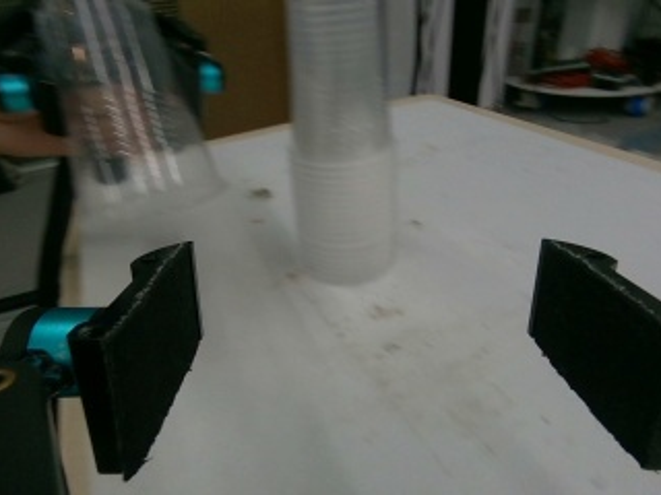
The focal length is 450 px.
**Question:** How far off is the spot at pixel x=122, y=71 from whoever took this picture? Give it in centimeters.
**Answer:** Around 18 cm.

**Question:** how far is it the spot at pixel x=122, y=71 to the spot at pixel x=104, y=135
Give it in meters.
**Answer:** Roughly 0.03 m.

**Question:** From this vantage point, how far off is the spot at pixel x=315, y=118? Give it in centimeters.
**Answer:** 26 cm from the camera.

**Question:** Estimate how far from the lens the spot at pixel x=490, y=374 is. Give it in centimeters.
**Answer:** 23 cm.

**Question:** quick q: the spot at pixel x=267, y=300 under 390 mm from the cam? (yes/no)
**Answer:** Yes.

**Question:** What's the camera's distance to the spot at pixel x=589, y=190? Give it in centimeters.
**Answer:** Around 40 cm.

